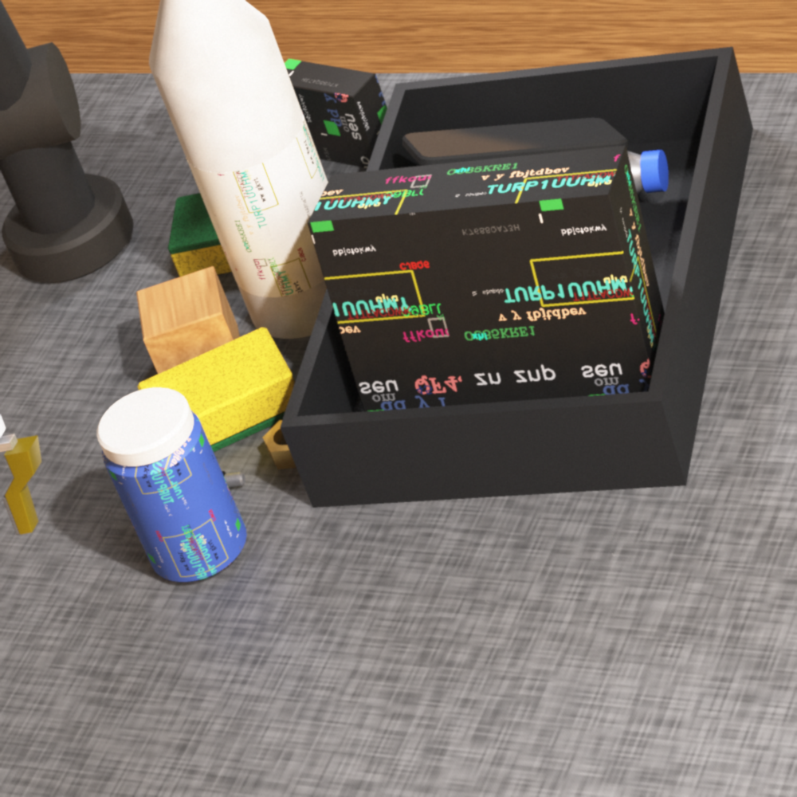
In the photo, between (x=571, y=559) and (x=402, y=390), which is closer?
(x=571, y=559)

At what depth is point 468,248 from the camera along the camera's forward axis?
6.256 ft

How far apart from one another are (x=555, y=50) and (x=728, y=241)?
1.587 metres

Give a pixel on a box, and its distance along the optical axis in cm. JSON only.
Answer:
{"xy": [339, 110], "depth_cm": 222.4}

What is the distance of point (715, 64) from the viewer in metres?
2.111

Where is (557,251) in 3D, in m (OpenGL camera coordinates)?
(0.103, 0.096, -1.892)

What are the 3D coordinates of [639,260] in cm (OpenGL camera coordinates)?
(15.9, 9.1, -191.9)

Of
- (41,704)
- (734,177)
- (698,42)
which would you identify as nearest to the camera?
(41,704)

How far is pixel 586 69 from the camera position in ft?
7.015

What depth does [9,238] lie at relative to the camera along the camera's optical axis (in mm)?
2256

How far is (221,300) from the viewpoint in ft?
6.869

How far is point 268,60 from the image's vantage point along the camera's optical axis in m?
1.992

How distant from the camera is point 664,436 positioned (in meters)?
1.860

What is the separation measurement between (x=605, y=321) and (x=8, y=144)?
1.721 feet

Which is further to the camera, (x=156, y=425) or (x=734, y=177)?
(x=734, y=177)

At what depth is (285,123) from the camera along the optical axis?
2.019 metres

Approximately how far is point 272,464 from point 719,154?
382mm

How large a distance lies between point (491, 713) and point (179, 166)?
27.77 inches
